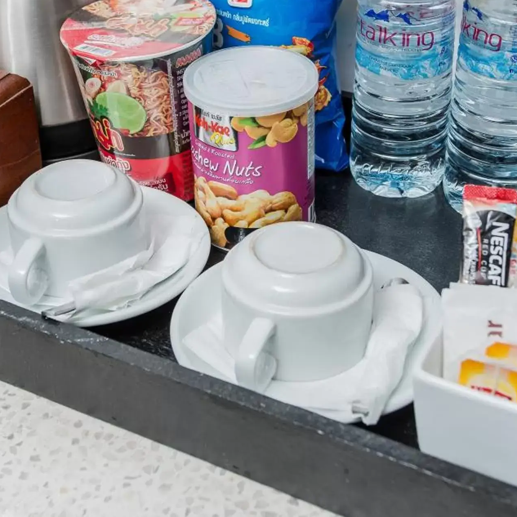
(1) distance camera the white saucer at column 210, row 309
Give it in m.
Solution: 0.724 meters
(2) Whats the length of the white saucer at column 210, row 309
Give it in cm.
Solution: 14.8 centimeters
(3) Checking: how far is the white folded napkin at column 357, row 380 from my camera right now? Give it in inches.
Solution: 26.4 inches
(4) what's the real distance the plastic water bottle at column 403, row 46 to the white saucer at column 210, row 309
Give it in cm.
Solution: 20.7 centimeters
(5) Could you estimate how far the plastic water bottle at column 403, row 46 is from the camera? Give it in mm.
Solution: 793 millimeters
